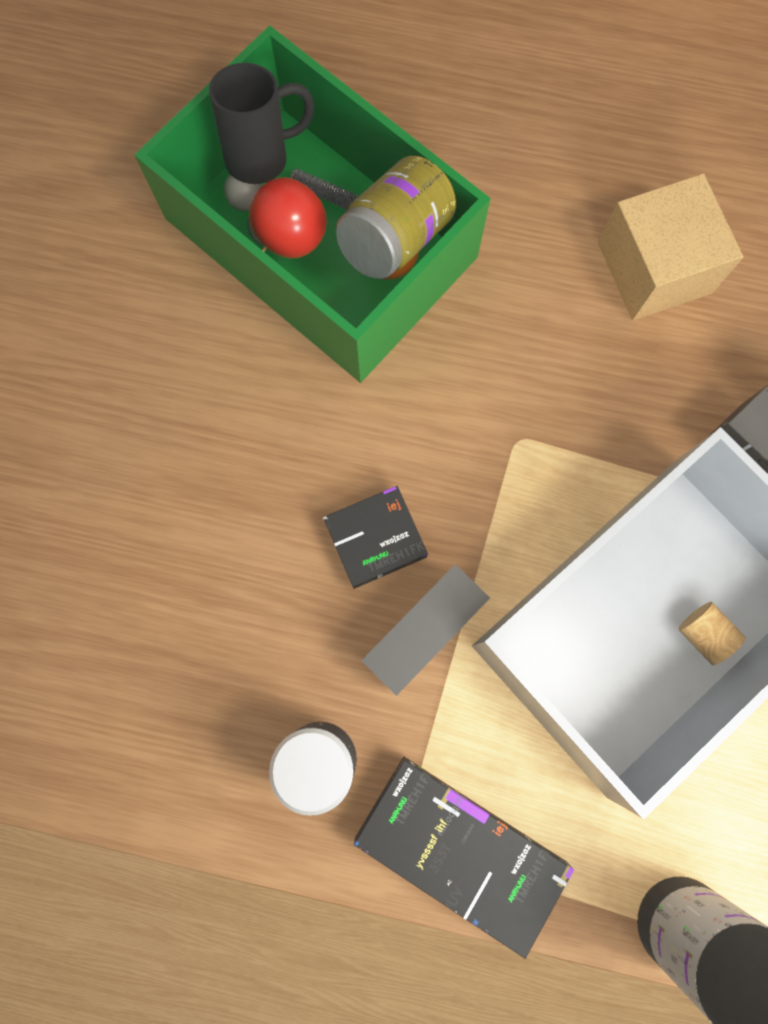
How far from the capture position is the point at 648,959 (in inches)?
31.48

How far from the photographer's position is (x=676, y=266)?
2.774 ft

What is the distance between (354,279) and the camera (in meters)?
0.932

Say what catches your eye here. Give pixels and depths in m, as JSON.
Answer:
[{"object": "box", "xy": [668, 246], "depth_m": 0.850}, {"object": "block", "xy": [425, 629], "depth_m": 0.790}]

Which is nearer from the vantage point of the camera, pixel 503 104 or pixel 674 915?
pixel 674 915

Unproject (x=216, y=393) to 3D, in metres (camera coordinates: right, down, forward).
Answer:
(-0.184, -0.130, 0.909)

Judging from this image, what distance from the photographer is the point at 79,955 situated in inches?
64.10

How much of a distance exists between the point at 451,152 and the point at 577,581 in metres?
0.517

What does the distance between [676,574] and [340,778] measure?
0.408 meters

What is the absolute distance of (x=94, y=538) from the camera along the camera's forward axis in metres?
0.879

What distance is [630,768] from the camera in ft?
2.694

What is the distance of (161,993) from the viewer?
161.5 cm

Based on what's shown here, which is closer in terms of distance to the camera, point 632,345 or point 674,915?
point 674,915

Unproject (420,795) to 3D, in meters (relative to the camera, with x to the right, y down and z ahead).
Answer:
(0.035, 0.270, 0.789)

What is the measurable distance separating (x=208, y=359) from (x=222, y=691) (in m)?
0.361

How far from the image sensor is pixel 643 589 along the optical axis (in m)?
0.863

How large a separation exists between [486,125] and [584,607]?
1.873 feet

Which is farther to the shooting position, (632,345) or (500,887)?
(632,345)
